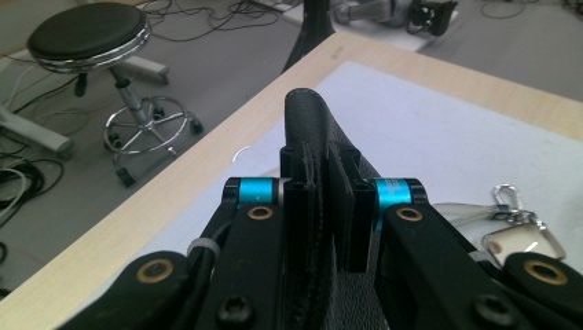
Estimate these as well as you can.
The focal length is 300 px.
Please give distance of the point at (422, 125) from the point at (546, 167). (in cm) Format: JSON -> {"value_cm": 13.6}
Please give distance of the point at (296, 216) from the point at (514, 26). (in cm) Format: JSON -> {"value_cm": 228.4}
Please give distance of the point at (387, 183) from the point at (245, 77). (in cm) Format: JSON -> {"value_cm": 151.3}
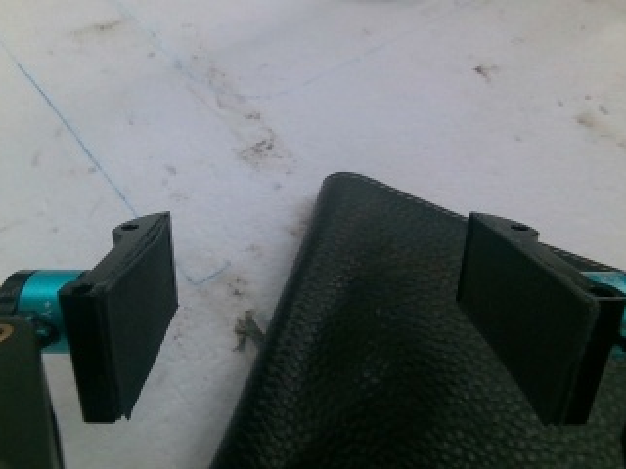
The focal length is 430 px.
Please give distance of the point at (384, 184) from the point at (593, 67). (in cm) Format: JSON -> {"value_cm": 15.7}
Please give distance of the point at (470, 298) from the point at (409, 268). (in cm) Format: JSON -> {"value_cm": 2.5}
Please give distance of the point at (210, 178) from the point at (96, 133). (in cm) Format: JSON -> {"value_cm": 4.8}
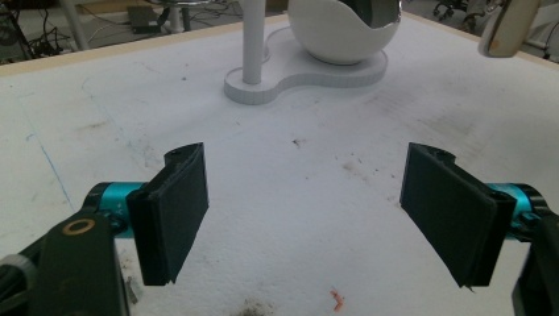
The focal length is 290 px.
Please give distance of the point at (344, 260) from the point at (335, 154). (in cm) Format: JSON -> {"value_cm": 10.0}
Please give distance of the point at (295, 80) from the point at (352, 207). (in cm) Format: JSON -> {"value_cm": 17.8}
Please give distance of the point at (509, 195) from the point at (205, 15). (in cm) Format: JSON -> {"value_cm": 255.9}
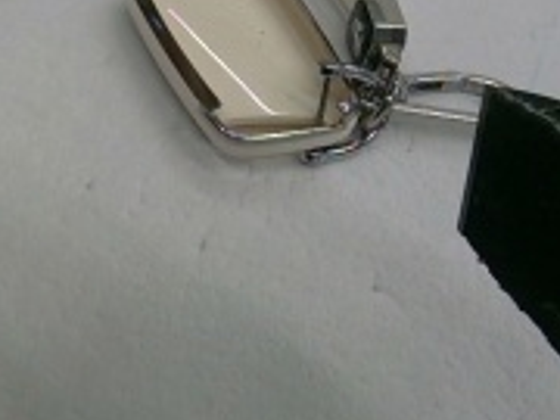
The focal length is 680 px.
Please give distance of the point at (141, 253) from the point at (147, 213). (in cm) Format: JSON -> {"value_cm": 1.0}
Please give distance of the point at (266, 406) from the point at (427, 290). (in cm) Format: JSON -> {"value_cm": 4.4}
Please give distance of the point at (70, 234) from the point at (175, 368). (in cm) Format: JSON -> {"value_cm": 3.6}
